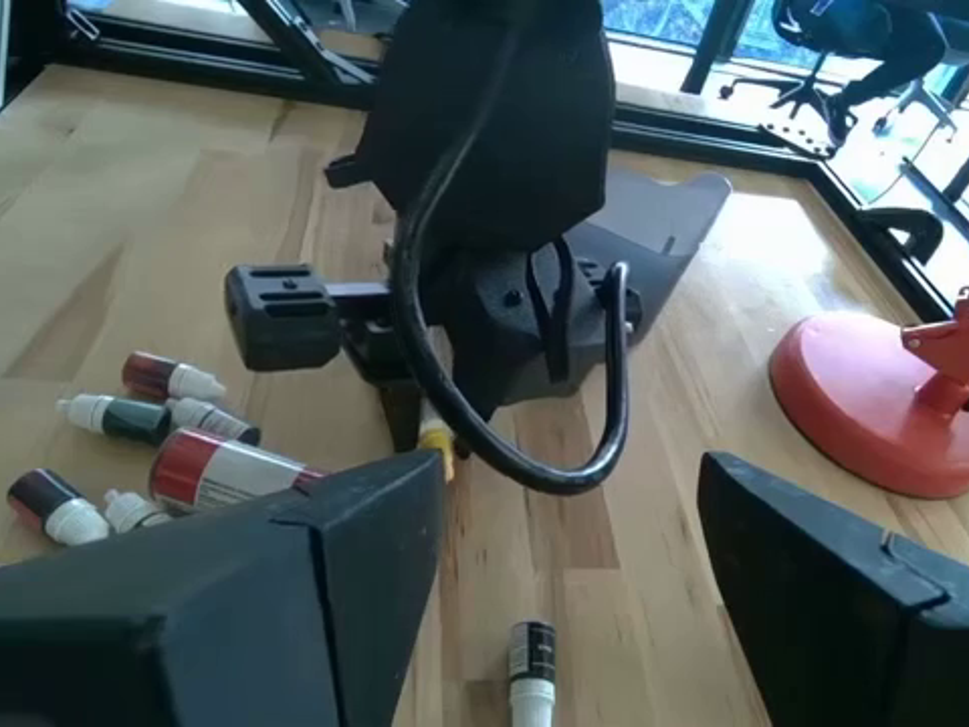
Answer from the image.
Prompt: From where this photo was taken, how far away is the white cap at pixel 73,526 in cm? Leave out the unit.
Response: 25.9

Prompt: In the image seen by the wrist camera, must the arm shift upward or downward to aim at the white cap at pixel 73,526?
Response: down

Prompt: Gripper needs to go left or right to reach the white cap at pixel 73,526?
Response: left

